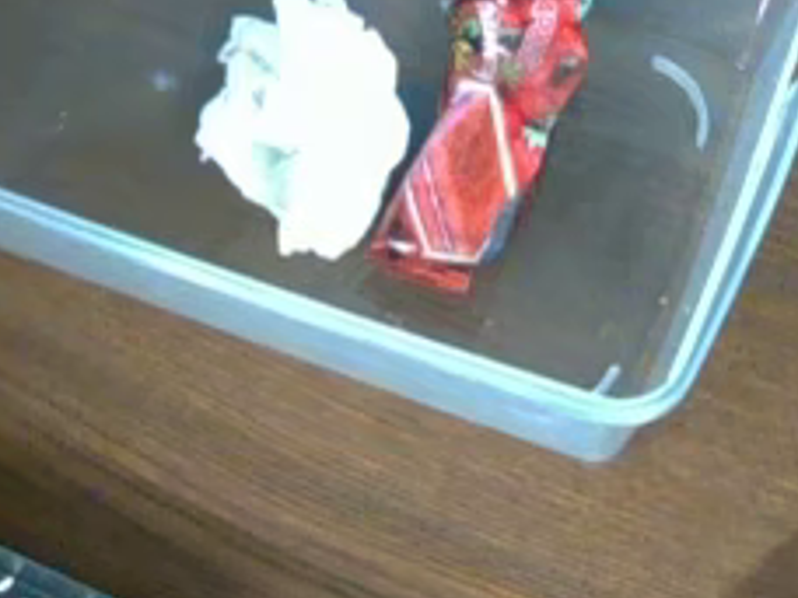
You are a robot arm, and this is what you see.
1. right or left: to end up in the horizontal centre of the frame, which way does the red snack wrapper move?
left
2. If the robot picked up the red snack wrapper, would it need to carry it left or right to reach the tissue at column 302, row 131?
left
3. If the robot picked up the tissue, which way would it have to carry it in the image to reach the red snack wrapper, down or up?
up
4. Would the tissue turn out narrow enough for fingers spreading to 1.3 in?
no
